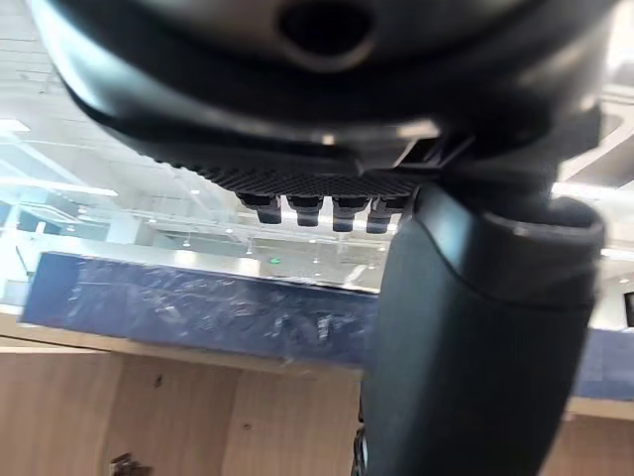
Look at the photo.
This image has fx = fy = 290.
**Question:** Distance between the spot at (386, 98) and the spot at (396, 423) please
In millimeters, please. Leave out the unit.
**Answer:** 59

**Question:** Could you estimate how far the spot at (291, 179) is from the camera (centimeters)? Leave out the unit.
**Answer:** 6.8

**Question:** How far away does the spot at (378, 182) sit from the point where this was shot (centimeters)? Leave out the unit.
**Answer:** 6.5

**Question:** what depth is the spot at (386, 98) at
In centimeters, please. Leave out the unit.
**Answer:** 4.4

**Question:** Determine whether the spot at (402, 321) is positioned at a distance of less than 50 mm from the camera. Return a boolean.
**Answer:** false

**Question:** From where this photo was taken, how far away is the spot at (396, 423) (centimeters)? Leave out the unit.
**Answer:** 5.8

